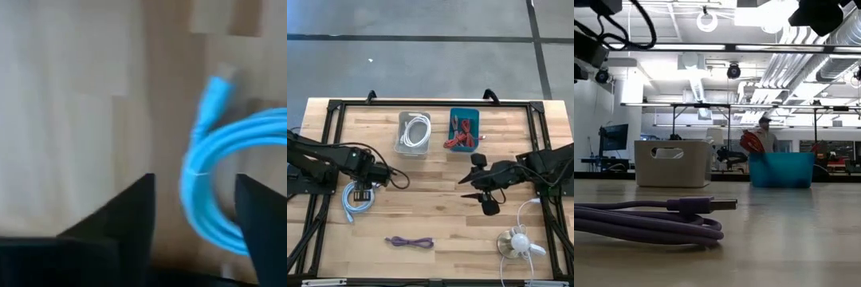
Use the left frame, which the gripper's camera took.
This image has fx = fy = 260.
The gripper's vertical error to the stiffer plug near x=219, y=82, expressed in its own frame, is 3.6 cm up.
Relative to my fingers, the stiffer plug near x=219, y=82 is on my right.
The along-axis distance from the fingertips to the coil near x=275, y=175 works out to 9.2 cm.
The coil near x=275, y=175 lies to the gripper's right.
